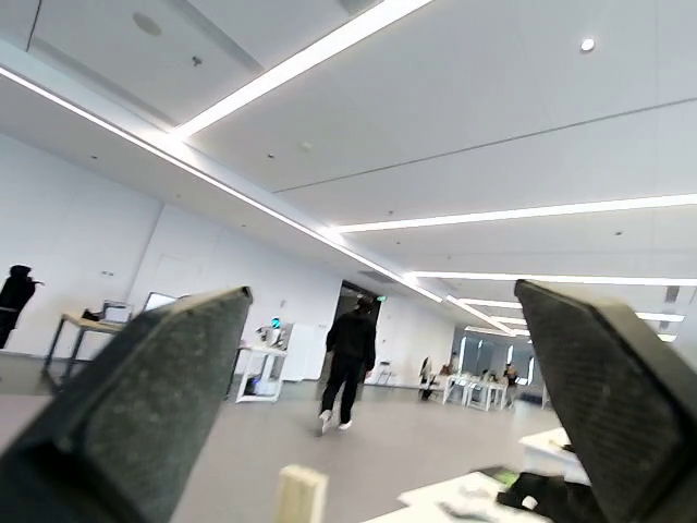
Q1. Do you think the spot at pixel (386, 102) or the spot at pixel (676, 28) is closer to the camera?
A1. The spot at pixel (676, 28).

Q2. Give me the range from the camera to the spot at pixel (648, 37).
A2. 4.6 feet.

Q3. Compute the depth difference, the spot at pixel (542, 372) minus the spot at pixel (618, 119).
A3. -5.8 feet.

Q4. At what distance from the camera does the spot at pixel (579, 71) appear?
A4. 5.3 feet.

